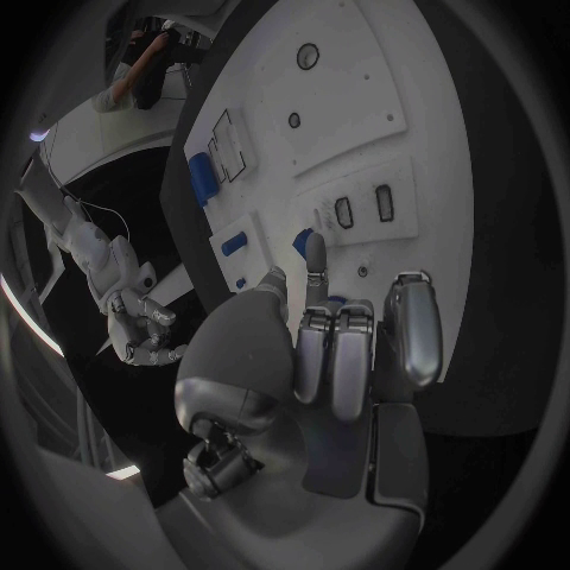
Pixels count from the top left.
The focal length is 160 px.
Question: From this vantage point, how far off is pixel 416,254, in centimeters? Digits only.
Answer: 11.6

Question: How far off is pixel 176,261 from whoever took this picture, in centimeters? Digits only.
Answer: 123.7

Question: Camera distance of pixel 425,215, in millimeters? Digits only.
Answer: 99

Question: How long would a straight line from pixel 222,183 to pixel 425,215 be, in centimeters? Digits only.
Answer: 26.7

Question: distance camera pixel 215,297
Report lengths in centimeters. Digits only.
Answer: 46.5

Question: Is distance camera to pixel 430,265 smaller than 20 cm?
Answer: Yes

